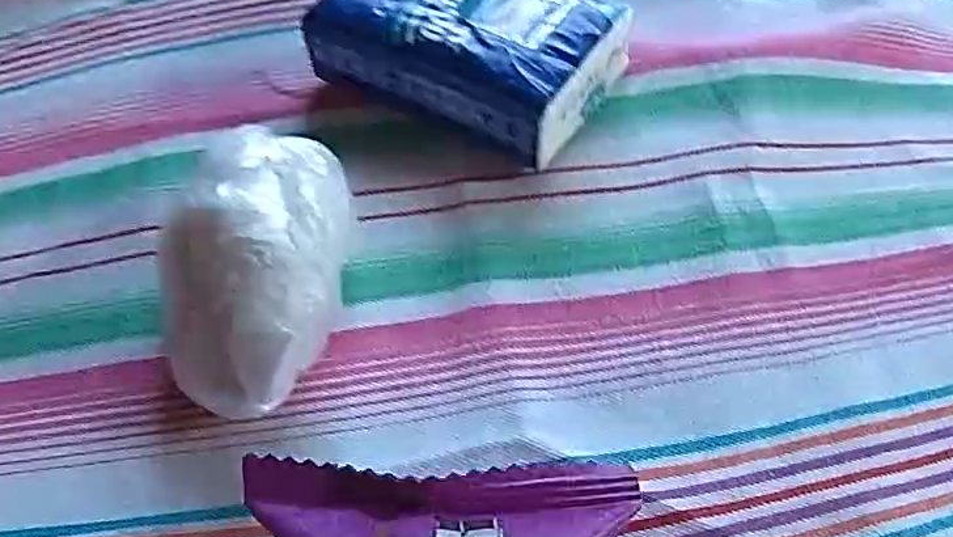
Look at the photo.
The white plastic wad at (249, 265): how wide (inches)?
1.5 inches
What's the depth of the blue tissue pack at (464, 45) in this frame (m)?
0.185 meters
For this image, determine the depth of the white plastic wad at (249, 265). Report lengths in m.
0.149 meters
